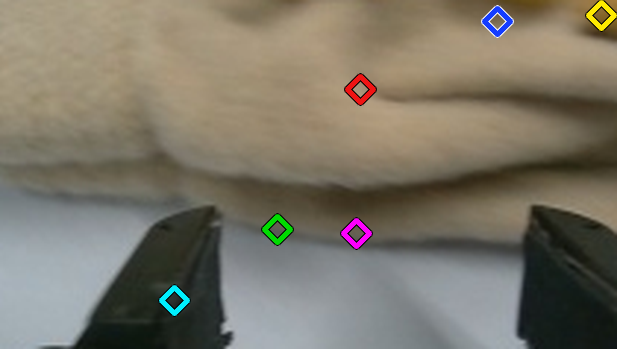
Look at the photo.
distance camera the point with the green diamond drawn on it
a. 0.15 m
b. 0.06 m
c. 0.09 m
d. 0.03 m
a. 0.15 m
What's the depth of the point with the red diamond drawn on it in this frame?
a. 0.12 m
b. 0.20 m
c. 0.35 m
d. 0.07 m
a. 0.12 m
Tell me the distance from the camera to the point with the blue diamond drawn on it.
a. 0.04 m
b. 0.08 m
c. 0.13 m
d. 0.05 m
c. 0.13 m
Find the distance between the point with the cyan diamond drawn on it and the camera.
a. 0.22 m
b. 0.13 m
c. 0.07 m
c. 0.07 m
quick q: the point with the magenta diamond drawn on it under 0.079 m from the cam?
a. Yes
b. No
b. No
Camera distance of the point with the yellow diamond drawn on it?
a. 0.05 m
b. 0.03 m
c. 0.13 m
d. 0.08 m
c. 0.13 m
